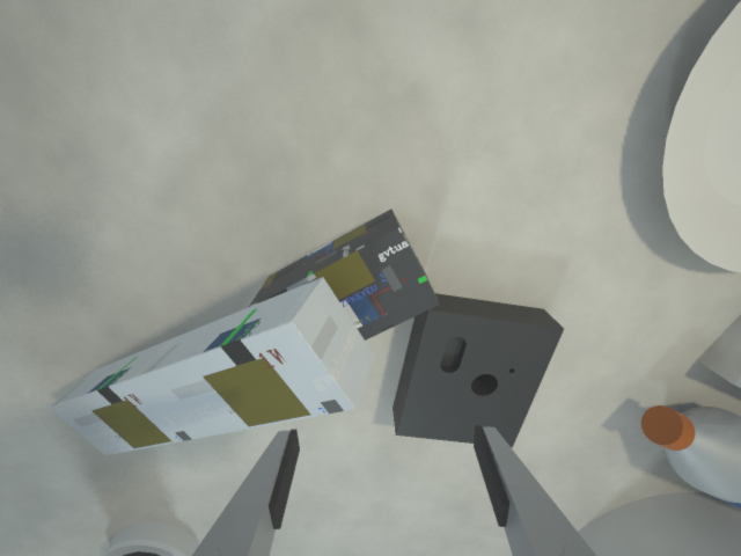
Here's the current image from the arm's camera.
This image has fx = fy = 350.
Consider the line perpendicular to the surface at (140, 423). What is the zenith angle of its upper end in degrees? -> 17°
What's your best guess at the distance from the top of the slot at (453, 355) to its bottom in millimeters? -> 8 mm
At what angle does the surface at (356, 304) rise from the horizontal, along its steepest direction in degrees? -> 0°
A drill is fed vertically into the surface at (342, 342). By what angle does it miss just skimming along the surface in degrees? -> 17°
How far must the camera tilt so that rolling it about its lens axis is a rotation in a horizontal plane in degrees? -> 22°
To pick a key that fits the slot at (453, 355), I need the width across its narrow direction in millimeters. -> 14 mm
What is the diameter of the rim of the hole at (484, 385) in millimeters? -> 20 mm
